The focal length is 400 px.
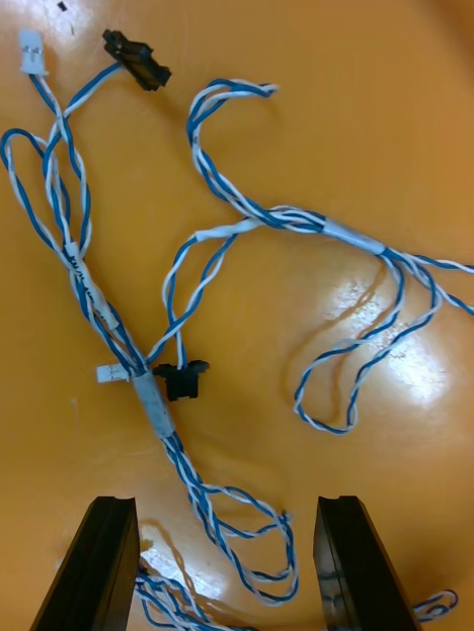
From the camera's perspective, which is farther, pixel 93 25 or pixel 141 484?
pixel 141 484

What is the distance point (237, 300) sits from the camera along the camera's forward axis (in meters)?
0.111

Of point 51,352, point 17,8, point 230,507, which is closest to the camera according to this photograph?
point 17,8

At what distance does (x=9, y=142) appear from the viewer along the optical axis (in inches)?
3.62

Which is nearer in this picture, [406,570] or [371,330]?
[371,330]

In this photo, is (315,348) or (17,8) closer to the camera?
(17,8)

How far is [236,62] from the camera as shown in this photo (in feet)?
0.313

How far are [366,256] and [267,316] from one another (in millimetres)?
32

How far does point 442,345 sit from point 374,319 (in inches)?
1.00

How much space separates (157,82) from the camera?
8.7 centimetres

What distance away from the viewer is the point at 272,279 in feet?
0.365

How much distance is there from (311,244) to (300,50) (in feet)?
0.156

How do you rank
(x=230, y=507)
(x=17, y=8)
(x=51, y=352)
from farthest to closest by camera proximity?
(x=230, y=507) → (x=51, y=352) → (x=17, y=8)

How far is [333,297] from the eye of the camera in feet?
0.378

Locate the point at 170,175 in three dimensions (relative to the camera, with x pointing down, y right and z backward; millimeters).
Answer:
(-35, -17, -100)

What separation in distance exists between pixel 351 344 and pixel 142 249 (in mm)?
66

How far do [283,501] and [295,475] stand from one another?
10 millimetres

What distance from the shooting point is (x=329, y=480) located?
0.134 m

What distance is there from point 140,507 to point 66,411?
40 mm

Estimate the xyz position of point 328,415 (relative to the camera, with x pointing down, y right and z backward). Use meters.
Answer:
(0.031, 0.029, -0.126)

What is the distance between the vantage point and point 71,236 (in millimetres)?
96

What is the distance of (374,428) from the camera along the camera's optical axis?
0.426 feet

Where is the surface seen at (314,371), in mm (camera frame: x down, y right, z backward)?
(17, 23, -121)
